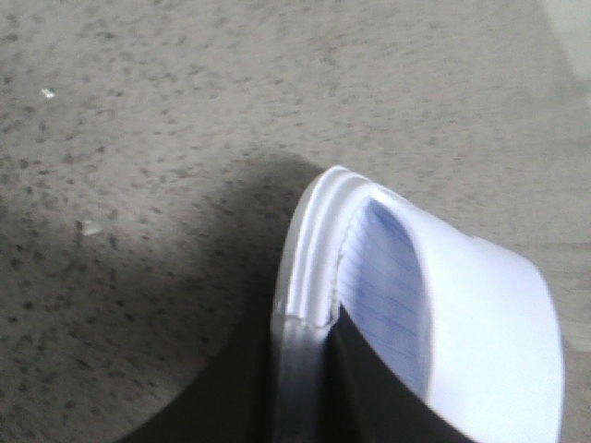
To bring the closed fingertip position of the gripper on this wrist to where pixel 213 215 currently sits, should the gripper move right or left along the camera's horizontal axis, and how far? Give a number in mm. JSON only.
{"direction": "left", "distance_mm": 27}

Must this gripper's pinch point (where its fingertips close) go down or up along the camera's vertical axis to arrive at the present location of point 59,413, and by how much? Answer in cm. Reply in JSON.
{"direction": "down", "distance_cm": 1.9}

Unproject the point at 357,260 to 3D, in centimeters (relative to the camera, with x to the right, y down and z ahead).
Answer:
(1.8, 1.7, 13.6)

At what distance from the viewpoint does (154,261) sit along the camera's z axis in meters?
0.134

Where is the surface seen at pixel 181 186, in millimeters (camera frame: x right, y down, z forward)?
(-36, -5, 142)

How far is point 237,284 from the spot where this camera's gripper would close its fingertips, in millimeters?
43

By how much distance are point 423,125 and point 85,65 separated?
0.579 ft

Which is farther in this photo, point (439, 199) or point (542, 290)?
point (439, 199)

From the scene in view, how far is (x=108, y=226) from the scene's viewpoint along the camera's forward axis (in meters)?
0.126

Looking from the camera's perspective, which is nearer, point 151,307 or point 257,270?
point 151,307

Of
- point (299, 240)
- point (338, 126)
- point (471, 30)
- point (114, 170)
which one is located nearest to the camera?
point (299, 240)

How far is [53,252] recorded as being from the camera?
0.116 m

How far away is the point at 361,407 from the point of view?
69mm

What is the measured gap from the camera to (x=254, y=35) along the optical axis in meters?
0.168

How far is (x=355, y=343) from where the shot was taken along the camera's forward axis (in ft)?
0.295

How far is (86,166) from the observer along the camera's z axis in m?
0.123

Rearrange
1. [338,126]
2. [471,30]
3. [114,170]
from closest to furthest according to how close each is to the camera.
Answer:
[114,170], [338,126], [471,30]

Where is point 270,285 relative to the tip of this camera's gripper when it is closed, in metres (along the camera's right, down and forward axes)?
(-0.009, -0.003, 0.048)

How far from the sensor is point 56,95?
4.69 inches

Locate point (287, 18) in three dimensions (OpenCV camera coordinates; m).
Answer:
(-0.003, -0.073, 0.180)

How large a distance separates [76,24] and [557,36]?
443mm

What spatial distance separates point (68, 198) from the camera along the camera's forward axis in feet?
0.391

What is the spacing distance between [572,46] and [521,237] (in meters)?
0.235

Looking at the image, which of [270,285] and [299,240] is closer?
[299,240]

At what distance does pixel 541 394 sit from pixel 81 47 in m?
0.168

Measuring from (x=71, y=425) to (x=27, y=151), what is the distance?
7.0 cm

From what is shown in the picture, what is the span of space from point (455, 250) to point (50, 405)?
119 mm
